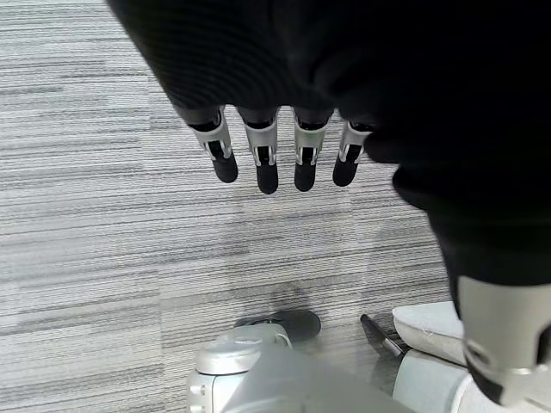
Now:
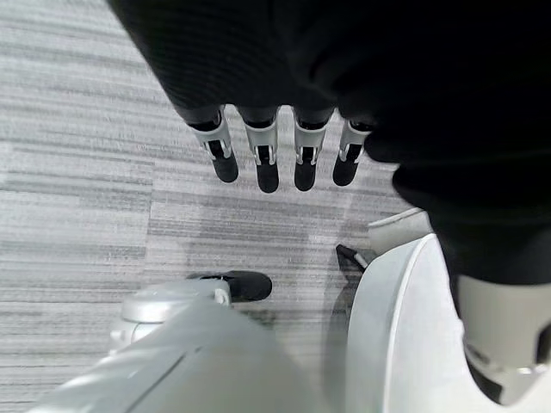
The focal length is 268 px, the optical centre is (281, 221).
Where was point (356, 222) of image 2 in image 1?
[377, 284]
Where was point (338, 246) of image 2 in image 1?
[363, 317]
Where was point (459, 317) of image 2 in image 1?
on the gripper
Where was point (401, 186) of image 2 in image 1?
on the gripper
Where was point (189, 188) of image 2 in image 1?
[198, 288]
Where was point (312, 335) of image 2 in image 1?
out of view
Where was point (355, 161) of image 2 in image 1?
on the gripper
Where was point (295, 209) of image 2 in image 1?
[310, 285]
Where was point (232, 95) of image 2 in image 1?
on the gripper
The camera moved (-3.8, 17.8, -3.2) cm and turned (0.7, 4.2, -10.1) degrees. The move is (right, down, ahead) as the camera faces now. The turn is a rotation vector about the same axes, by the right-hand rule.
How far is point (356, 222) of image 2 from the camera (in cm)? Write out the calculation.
Match in image 1: (377, 284)
Lens distortion: small
With the camera's turn undone = (377, 284) rotated by (-0.7, -4.2, 10.1) degrees = (343, 300)
Parallax in y = 300 - 222 = 78 px
Pixels from centre = 300 - 221 = 79 px
Depth = (focal length * move down - pixels from centre * move ahead) / parallax = (268 * 17.8 - 79 * (-3.2)) / 78 = (4770.4 - (-252.8)) / 78 = 5023.2 / 78 = 64.4 cm
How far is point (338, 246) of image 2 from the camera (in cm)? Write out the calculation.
Match in image 1: (363, 317)
Lens distortion: small
With the camera's turn undone = (363, 317) rotated by (-0.7, -4.2, 10.1) degrees = (324, 330)
Parallax in y = 330 - 246 = 84 px
Pixels from centre = 330 - 221 = 109 px
Depth = (focal length * move down - pixels from centre * move ahead) / parallax = (268 * 17.8 - 109 * (-3.2)) / 84 = (4770.4 - (-348.8)) / 84 = 5119.2 / 84 = 60.9 cm
